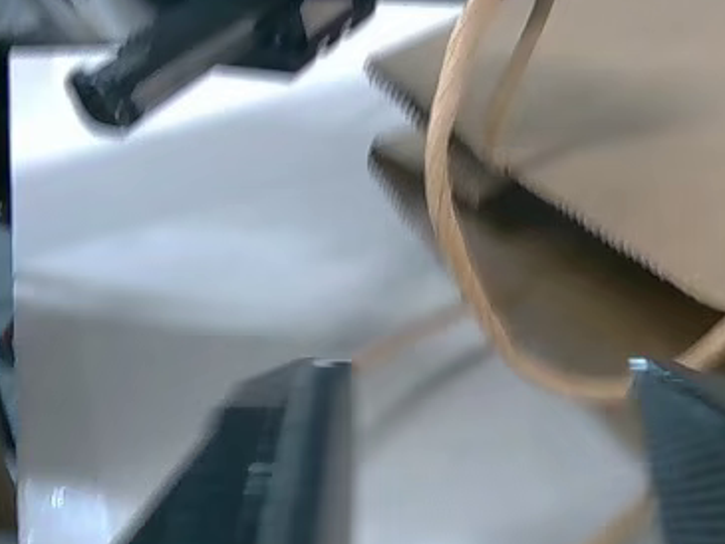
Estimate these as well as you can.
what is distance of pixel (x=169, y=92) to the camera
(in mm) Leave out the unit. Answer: 166
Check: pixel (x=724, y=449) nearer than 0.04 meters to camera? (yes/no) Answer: no
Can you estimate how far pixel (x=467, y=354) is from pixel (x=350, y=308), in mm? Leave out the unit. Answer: 46
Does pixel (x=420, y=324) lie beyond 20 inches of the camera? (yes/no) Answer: no
